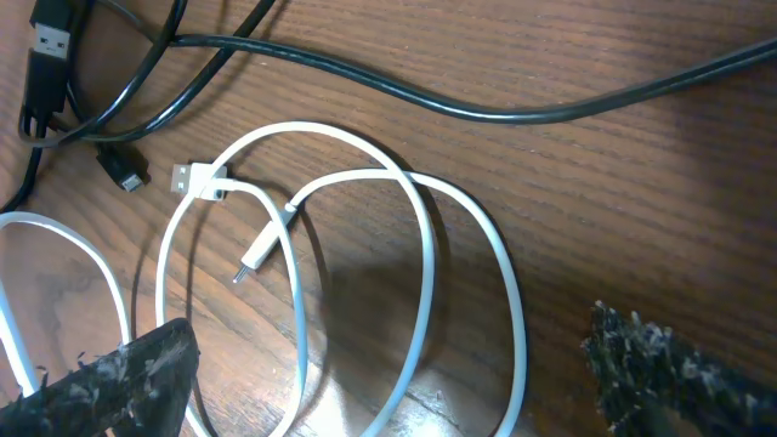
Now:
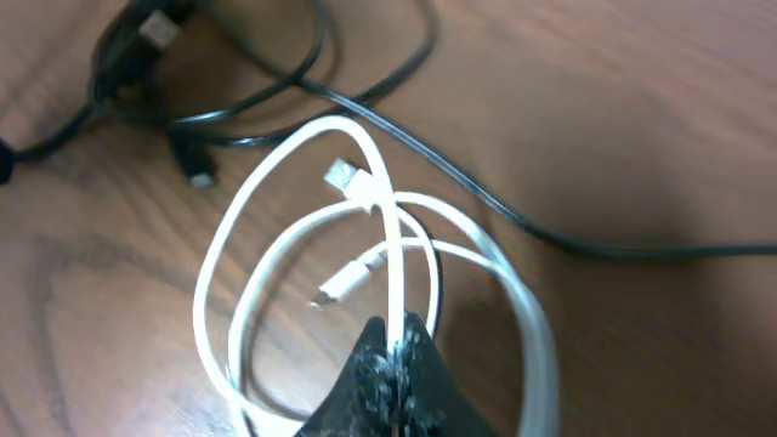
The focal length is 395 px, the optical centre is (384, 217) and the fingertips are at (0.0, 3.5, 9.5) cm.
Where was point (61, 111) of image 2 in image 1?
[24, 156]
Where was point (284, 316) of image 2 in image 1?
[226, 295]
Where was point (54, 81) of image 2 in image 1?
[13, 131]
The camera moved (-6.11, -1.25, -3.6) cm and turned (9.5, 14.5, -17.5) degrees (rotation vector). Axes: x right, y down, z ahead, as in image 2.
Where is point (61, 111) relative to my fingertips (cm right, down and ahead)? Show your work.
In image 1: (24, 156)
Lens distortion: small
Corrected for the turn = (24, 156) rotated by (-9.5, -14.5, 17.5) degrees = (-154, 60)
Shift in x = -154 - 61 = -215 px
Pixels from centre = -154 - 384 = -538 px
Depth = (focal length * move right - pixels from centre * move ahead) / shift = (395 * (-6.11) - (-538) * (-3.6)) / (-215) = (-2413.45 - 1936.8) / (-215) = -4350.25 / (-215) = 20.2 cm
Right of the camera: about -16.8 cm
Down from the camera: about -5.5 cm
From the fingertips = (right, down, depth) - fingertips = (-16.8, -5.5, 20.2) - (0.0, 3.5, 9.5) = (-16.8, -9.0, 10.7) cm
Between the fingers? no
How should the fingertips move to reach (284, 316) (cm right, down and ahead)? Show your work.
In image 1: (226, 295)
Lens distortion: small
Corrected for the turn = (226, 295) rotated by (-9.5, -14.5, 17.5) degrees = (53, 304)
Shift in x = 53 - 284 = -231 px
Pixels from centre = 53 - 384 = -331 px
Depth = (focal length * move right - pixels from centre * move ahead) / shift = (395 * (-6.11) - (-331) * (-3.6)) / (-231) = (-2413.45 - 1191.6) / (-231) = -3605.05 / (-231) = 15.6 cm
Right of the camera = (x - centre x) * depth / focal length = (284 - 384) * 15.6 / 395 = -3.9 cm
Down from the camera = (y - centre y) * depth / focal length = (316 - 217) * 15.6 / 395 = 3.9 cm
From the fingertips = (right, down, depth) - fingertips = (-3.9, 3.9, 15.6) - (0.0, 3.5, 9.5) = (-3.9, 0.4, 6.1) cm
Between the fingers? no
